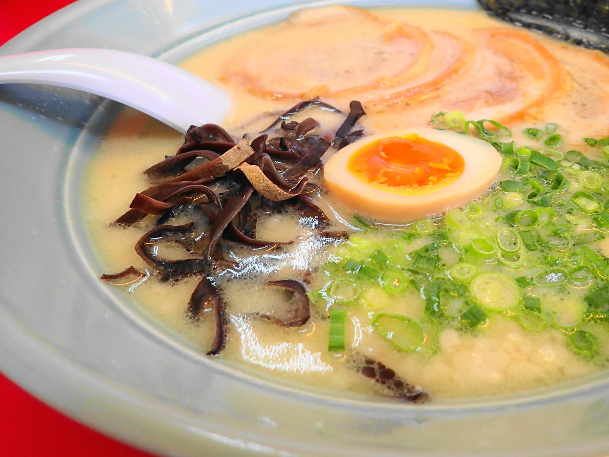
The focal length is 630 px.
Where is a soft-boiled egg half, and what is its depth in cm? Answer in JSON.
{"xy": [412, 172], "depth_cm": 18.6}
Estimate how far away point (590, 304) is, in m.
0.158
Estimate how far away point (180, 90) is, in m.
0.215
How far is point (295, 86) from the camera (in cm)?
23.8
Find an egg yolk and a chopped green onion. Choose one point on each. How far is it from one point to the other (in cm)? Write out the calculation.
Egg yolk: pixel (406, 163), depth ~ 19.0 cm
Chopped green onion: pixel (495, 291), depth ~ 15.9 cm
Gap across the image ~ 3.9 cm
Depth gap = 19.0 - 15.9 = 3.1 cm
Distance = sqrt(gap across the image**2 + depth gap**2) = sqrt(3.9**2 + 3.1**2) = 5.0 cm
